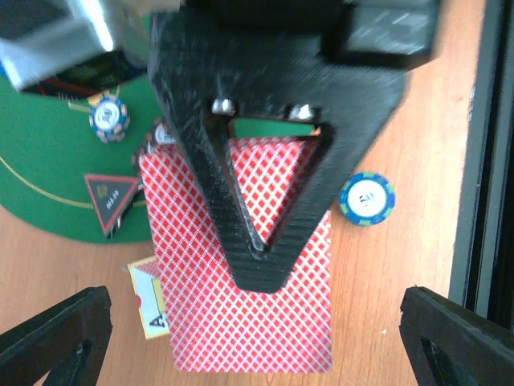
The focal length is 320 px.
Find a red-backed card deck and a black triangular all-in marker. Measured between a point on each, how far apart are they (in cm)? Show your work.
Red-backed card deck: pixel (226, 329), depth ≈ 12.5 cm
Black triangular all-in marker: pixel (111, 192), depth ≈ 29.3 cm
Difference across the image ≈ 13.4 cm
Depth difference = 29.3 - 12.5 = 16.8 cm
Total distance = √(difference across the image² + depth difference²) = √(13.4² + 16.8²) = 21.5 cm
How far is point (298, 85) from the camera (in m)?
0.077
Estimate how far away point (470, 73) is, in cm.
24.5
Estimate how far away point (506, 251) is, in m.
0.239
